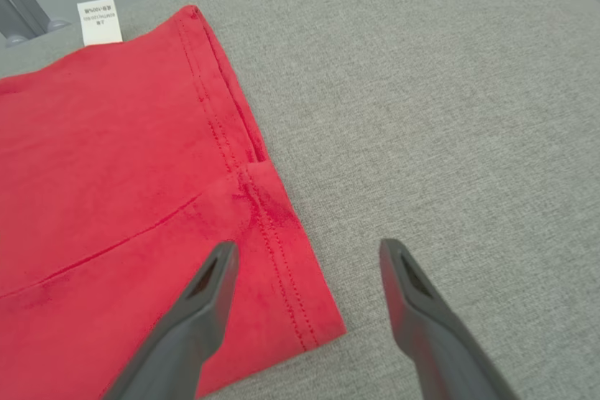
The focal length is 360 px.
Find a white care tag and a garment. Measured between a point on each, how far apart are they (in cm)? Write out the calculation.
White care tag: at (97, 12), depth: about 24.3 cm
Garment: at (43, 193), depth: about 18.9 cm
Offset in the image plane: about 13.1 cm
Depth offset = 24.3 - 18.9 = 5.4 cm
Straight-line distance = sqrt(offset in the image plane^2 + depth offset^2) = sqrt(13.1^2 + 5.4^2) = 14.2 cm
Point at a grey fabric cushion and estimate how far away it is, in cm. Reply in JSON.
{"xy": [486, 131], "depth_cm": 19.0}
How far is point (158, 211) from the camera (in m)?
0.175
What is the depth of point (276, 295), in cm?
15.0
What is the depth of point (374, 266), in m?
0.160
